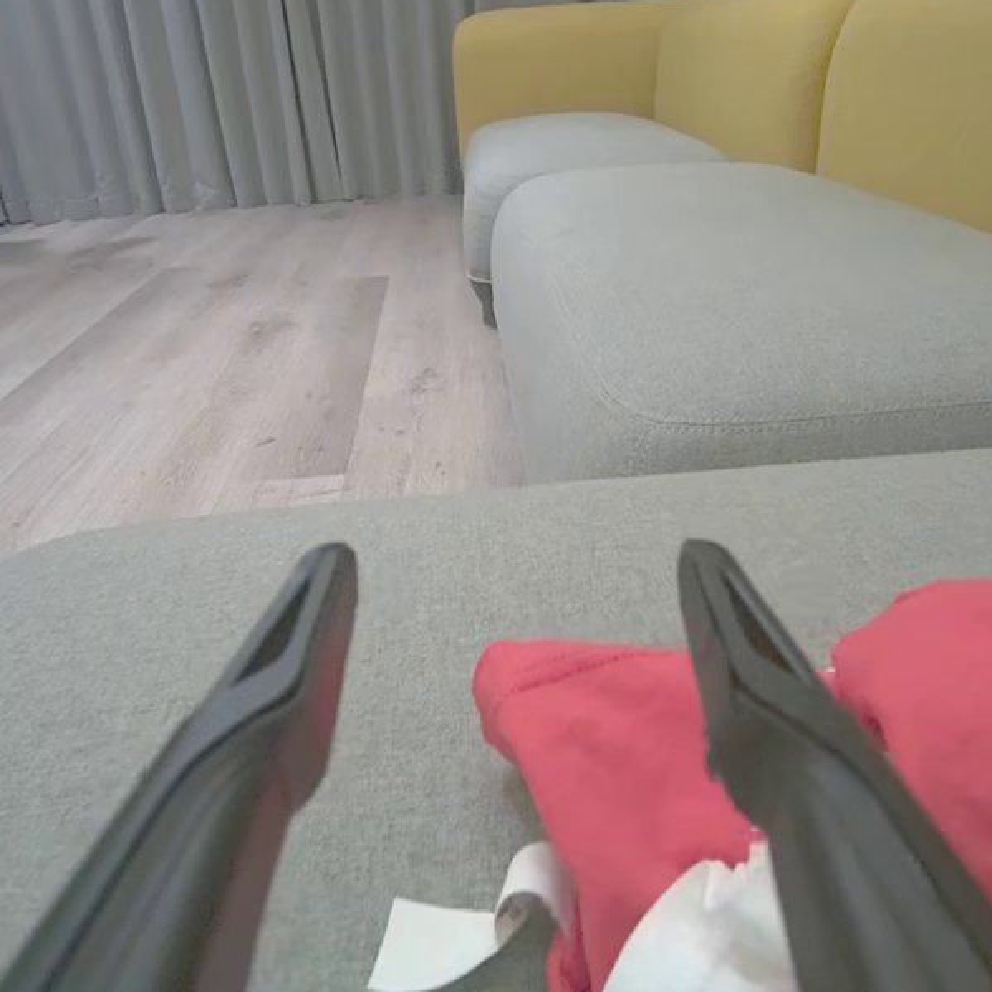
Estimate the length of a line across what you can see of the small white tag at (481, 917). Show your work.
Actual span ~ 5.2 cm
Endpoints: (374, 960), (567, 884)
Apparent span = sqrt((567 - 374)**2 + (960 - 884)**2) = 207 px
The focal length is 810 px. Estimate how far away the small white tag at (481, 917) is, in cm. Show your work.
Distance from the camera = focal length * actual span / apparent span = 810 * 5.2 / 207 = 20.3 cm
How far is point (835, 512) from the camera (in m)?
0.363
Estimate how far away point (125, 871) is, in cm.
6.3
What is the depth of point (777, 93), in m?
1.599
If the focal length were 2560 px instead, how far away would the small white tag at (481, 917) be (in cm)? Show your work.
Distance from the camera = focal length * actual span / apparent span = 2560 * 5.2 / 207 = 64.3 cm
